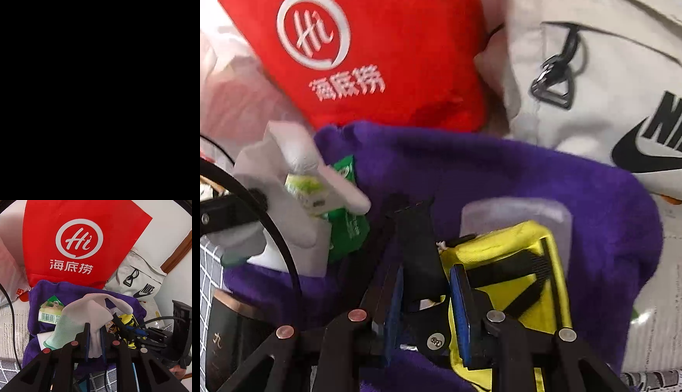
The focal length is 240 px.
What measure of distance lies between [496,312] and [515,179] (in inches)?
5.26

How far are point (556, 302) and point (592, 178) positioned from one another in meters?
0.103

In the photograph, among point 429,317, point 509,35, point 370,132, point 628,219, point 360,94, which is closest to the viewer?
point 429,317

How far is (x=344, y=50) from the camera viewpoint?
0.531 ft

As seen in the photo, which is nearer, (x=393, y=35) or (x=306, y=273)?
(x=393, y=35)

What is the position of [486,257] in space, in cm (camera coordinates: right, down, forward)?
(2.5, 3.4, 12.7)

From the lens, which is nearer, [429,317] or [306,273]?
[429,317]

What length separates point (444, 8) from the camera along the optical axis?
125mm

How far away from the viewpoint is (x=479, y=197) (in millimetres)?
196

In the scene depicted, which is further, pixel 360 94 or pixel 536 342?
pixel 360 94

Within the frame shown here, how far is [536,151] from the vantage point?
178mm

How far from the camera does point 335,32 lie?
0.480 feet

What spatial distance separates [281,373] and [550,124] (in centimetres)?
20.7

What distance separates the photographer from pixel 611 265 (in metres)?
0.128

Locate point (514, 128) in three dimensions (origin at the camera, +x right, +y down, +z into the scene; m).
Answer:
(0.067, -0.062, 0.206)

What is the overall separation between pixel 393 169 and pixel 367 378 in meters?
0.191

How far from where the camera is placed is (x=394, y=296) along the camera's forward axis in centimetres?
9.1

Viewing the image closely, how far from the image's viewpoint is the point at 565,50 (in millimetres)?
129

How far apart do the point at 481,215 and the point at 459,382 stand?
0.124m

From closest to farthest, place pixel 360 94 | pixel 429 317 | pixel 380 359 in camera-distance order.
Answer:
pixel 380 359 < pixel 429 317 < pixel 360 94

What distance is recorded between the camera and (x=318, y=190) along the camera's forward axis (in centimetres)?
17.3

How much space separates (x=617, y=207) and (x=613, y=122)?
0.204 ft

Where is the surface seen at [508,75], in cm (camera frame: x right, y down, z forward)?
(5.8, -10.2, 17.9)
